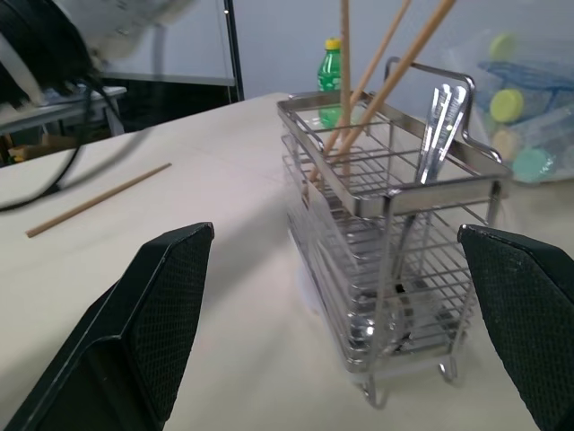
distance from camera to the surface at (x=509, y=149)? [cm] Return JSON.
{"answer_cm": 38.8}

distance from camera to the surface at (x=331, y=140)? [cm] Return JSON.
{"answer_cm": 28.4}

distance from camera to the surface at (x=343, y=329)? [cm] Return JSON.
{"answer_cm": 23.5}

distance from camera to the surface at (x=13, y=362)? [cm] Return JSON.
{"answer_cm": 27.1}

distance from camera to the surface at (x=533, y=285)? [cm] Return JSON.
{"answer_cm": 6.9}

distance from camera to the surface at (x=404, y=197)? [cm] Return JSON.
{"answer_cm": 15.9}

